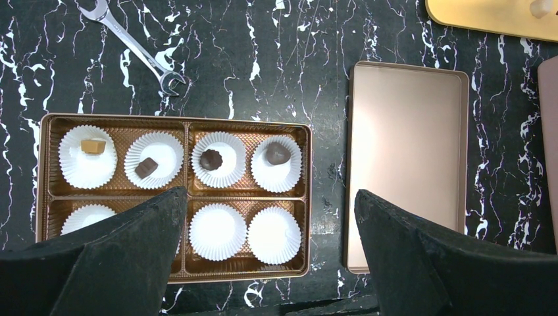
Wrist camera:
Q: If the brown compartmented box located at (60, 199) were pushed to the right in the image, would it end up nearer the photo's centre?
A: yes
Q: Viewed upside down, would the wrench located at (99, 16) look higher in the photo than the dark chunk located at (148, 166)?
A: no
